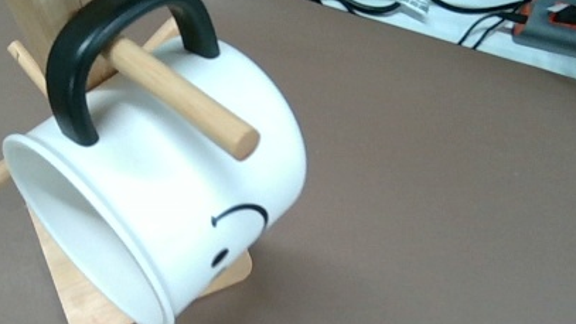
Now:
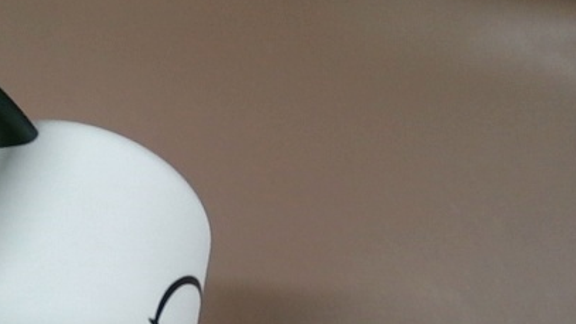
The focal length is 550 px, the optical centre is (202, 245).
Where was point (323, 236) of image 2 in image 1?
out of view
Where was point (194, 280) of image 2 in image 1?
moved
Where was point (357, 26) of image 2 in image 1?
out of view
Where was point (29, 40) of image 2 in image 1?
hidden
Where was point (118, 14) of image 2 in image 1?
[371, 111]
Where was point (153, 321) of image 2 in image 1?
moved
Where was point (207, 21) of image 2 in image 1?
[454, 133]
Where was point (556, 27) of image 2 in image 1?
out of view
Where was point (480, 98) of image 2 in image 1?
out of view
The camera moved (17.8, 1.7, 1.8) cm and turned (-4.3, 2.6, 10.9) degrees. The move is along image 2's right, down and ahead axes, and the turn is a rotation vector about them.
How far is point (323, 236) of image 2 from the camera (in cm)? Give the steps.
In image 1: out of view, so can't triangulate
Estimated depth ≈ 46.2 cm
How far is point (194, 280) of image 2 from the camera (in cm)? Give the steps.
In image 1: it moved, so can't triangulate
Estimated depth ≈ 15.7 cm
